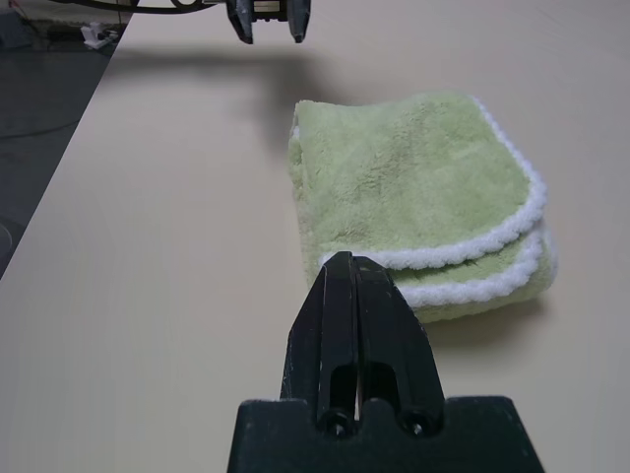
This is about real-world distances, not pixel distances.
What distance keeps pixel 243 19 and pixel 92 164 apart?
0.447ft

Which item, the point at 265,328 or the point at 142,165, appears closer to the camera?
the point at 265,328

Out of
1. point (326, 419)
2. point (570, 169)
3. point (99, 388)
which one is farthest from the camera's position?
point (570, 169)

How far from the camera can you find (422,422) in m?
0.07

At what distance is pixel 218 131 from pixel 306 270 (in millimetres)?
146

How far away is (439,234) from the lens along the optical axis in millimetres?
195

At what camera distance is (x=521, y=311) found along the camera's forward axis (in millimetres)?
210

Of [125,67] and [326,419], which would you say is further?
[125,67]

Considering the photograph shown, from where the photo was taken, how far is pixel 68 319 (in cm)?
18.0

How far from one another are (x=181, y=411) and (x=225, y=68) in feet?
1.02

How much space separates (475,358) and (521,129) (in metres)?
0.24

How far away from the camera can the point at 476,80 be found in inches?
15.80

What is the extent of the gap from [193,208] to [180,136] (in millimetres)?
78

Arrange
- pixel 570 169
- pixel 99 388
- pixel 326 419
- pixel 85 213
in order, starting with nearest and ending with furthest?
pixel 326 419
pixel 99 388
pixel 85 213
pixel 570 169

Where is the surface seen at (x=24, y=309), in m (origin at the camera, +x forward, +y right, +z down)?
(0.181, -0.135, 0.034)

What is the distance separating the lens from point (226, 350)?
178 mm

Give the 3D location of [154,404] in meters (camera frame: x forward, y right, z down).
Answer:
(0.159, -0.065, 0.068)

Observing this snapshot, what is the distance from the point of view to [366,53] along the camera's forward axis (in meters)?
0.42

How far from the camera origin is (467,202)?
0.20 meters

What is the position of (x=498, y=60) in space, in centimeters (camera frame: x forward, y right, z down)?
(44.3, 21.4, -20.3)

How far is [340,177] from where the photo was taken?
0.702 feet

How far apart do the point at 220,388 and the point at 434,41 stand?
45.9 centimetres
